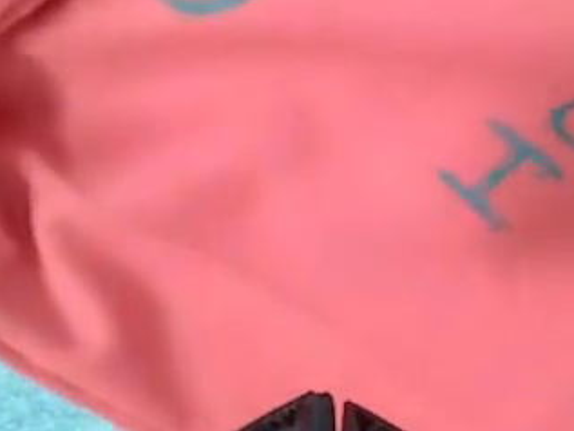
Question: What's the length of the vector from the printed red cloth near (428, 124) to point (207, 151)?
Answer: 4.3 cm

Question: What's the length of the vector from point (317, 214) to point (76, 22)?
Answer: 5.5 cm

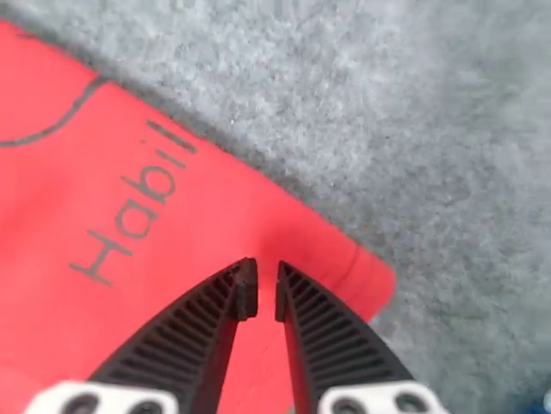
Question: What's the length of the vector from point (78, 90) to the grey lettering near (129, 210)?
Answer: 4.1 cm

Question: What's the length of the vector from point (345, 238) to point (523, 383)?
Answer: 11.1 cm

